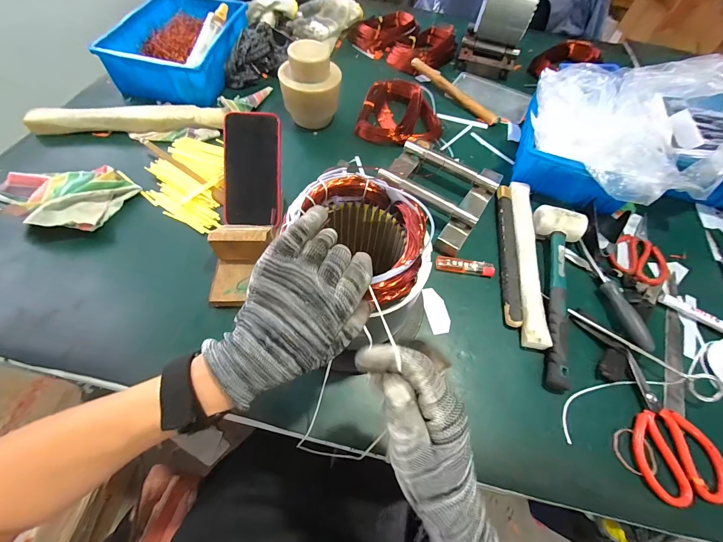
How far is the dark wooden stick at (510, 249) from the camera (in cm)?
49.5
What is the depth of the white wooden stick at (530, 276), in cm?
49.3
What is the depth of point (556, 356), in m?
0.42
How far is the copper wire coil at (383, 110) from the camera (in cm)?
64.1
